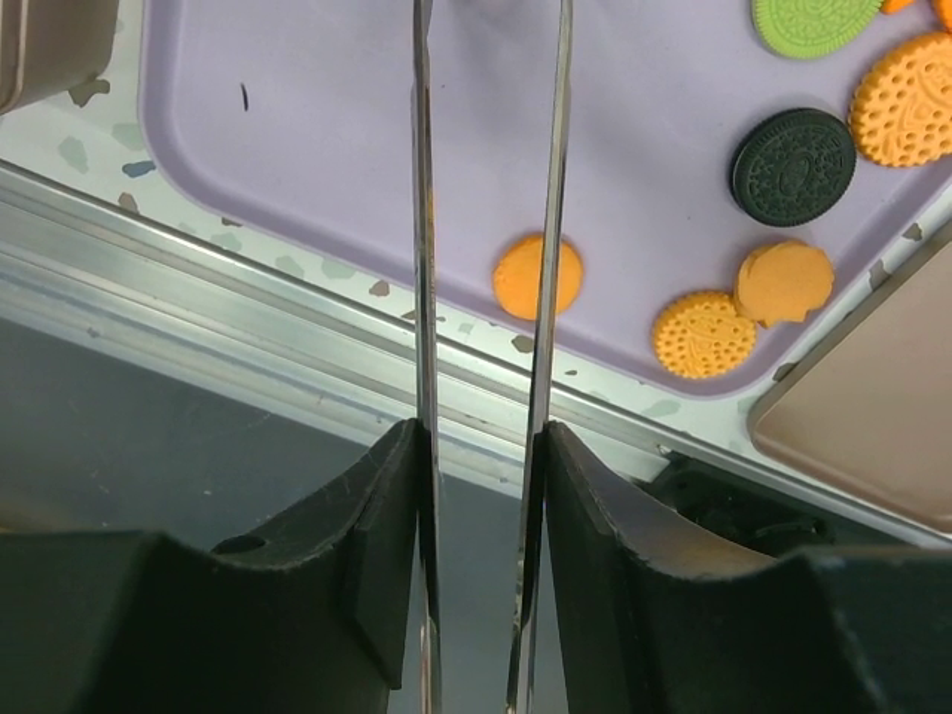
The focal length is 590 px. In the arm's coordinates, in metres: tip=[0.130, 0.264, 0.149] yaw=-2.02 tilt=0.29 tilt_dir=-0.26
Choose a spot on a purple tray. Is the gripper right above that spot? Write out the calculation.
Purple tray: pixel (676, 78)
Where the gripper would land: (502, 234)
Offset right in the image ≈ 0.066 m
Offset up in the image ≈ 0.066 m
Image right, in the arm's axes = (cos(yaw), sin(yaw)) = (cos(-2.02), sin(-2.02)) = (-0.434, -0.901)
Image up, in the arm's axes = (-sin(yaw), cos(yaw)) = (0.901, -0.434)
Move = offset right · image right + offset up · image up = 0.066 · (-0.434, -0.901) + 0.066 · (0.901, -0.434) = (0.031, -0.088) m
Goal = tip + move = (0.130, 0.264) + (0.031, -0.088) = (0.161, 0.176) m
Length of the move = √(0.031² + (-0.088)²) = 0.093 m
Lined up (within 0.02 m)? 0.093 ≥ 0.02, so no
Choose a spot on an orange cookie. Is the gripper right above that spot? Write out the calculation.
Orange cookie: pixel (702, 338)
Where the gripper would land: (502, 234)
Offset right in the image ≈ 0.098 m
Offset up in the image ≈ -0.047 m
Image right, in the arm's axes = (cos(yaw), sin(yaw)) = (cos(-2.02), sin(-2.02)) = (-0.434, -0.901)
Image up, in the arm's axes = (-sin(yaw), cos(yaw)) = (0.901, -0.434)
Move = offset right · image right + offset up · image up = 0.098 · (-0.434, -0.901) + (-0.047) · (0.901, -0.434) = (-0.085, -0.068) m
Goal = tip + move = (0.130, 0.264) + (-0.085, -0.068) = (0.045, 0.196) m
Length of the move = √((-0.085)² + (-0.068)²) = 0.109 m
Lined up (within 0.02 m)? 0.109 ≥ 0.02, so no
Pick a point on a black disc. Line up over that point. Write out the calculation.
Black disc: pixel (795, 164)
Where the gripper would land: (502, 234)
Offset right in the image ≈ 0.116 m
Offset up in the image ≈ 0.038 m
Image right, in the arm's axes = (cos(yaw), sin(yaw)) = (cos(-2.02), sin(-2.02)) = (-0.434, -0.901)
Image up, in the arm's axes = (-sin(yaw), cos(yaw)) = (0.901, -0.434)
Move = offset right · image right + offset up · image up = 0.116 · (-0.434, -0.901) + 0.038 · (0.901, -0.434) = (-0.016, -0.121) m
Goal = tip + move = (0.130, 0.264) + (-0.016, -0.121) = (0.114, 0.143) m
Length of the move = √((-0.016)² + (-0.121)²) = 0.122 m
Lined up already (within 0.02 m)? 0.122 ≥ 0.02, so no
